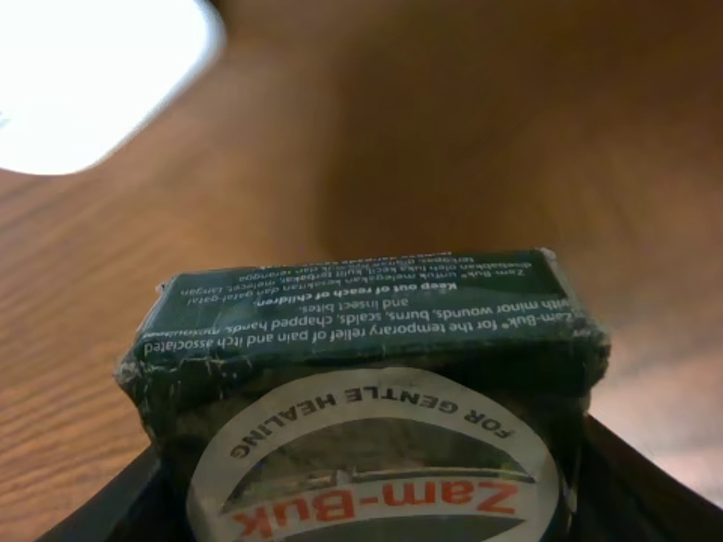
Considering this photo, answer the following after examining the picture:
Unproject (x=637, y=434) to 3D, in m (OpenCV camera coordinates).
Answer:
(0.079, 0.047, 0.139)

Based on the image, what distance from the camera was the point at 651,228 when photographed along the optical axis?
0.14 meters

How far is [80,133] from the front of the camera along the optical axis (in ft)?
0.55

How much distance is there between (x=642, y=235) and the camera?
13.6 cm

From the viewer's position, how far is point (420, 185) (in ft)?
0.50

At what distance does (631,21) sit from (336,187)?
3.81 inches

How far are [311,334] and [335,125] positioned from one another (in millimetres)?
111

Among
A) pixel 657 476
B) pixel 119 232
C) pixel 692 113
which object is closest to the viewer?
pixel 657 476

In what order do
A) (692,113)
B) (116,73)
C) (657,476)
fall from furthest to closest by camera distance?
(116,73) > (692,113) > (657,476)

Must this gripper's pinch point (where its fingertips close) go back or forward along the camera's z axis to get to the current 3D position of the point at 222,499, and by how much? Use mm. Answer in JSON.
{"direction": "back", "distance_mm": 26}

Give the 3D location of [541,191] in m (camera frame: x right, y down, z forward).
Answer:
(0.053, -0.023, 0.143)

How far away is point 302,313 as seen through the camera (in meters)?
0.07

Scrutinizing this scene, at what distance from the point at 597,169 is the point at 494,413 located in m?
0.10

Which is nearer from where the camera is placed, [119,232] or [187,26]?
[187,26]

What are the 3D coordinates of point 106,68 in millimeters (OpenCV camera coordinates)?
(-79, -63, 150)

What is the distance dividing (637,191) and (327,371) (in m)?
0.12

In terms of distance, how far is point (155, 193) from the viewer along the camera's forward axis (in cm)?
18.3

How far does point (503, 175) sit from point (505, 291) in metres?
0.08

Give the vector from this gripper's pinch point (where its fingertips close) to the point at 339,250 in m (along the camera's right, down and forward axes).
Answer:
(-0.007, -0.041, 0.068)

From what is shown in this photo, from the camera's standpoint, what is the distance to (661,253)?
135 millimetres

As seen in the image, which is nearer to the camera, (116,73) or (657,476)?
(657,476)

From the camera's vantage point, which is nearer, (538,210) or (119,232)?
(538,210)

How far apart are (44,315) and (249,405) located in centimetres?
18.1

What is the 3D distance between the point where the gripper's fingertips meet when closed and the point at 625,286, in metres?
0.09

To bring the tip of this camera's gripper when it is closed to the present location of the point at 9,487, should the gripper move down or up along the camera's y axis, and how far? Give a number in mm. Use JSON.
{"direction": "down", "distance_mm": 61}

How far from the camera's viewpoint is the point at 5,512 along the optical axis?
0.21 metres

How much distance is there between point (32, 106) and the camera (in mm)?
149
